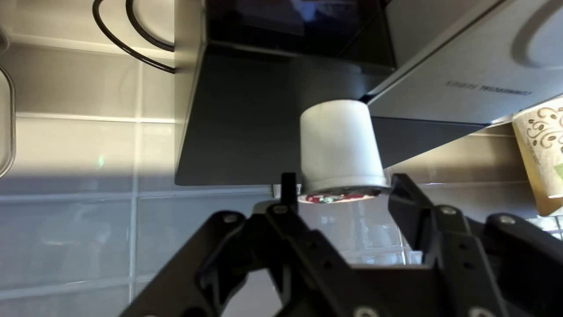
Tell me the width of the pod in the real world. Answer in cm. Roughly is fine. 4 centimetres
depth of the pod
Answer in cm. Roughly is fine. 15 centimetres
